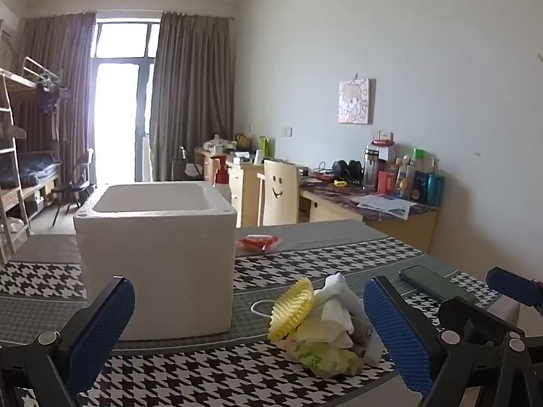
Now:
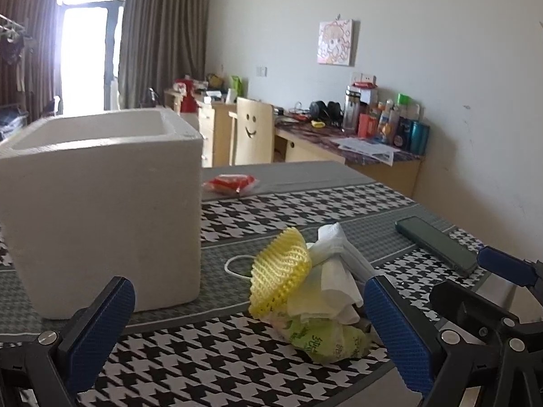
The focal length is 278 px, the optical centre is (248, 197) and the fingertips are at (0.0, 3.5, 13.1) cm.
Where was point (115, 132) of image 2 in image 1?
[166, 204]
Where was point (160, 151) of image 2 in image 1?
[204, 222]
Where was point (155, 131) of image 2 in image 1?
[199, 206]
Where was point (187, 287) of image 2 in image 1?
[220, 322]
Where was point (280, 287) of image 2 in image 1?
[291, 319]
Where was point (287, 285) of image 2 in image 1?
[296, 317]
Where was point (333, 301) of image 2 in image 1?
[330, 329]
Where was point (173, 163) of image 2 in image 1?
[213, 231]
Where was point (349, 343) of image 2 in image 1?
[343, 362]
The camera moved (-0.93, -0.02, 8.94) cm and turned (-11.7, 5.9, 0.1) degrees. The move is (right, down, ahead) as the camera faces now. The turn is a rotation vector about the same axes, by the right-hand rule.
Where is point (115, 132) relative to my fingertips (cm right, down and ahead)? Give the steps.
Match in image 1: (166, 204)
Lens distortion: too large to triangulate
Depth ~ 29.6 cm
Right of the camera ~ -15.8 cm
Down from the camera ~ -7.7 cm
Offset = (right, down, depth) - fingertips = (-15.8, -7.7, 29.6) - (0.0, 3.5, 13.1) = (-15.8, -11.2, 16.5) cm
Would the fingertips close on that exact spot? no
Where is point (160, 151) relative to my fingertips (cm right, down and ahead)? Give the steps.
Match in image 1: (204, 222)
Lens distortion: too large to triangulate
Depth ~ 18.0 cm
Right of the camera ~ -5.9 cm
Down from the camera ~ -3.1 cm
Offset = (right, down, depth) - fingertips = (-5.9, -3.1, 18.0) - (0.0, 3.5, 13.1) = (-5.9, -6.6, 4.9) cm
Would the fingertips close on that exact spot? no
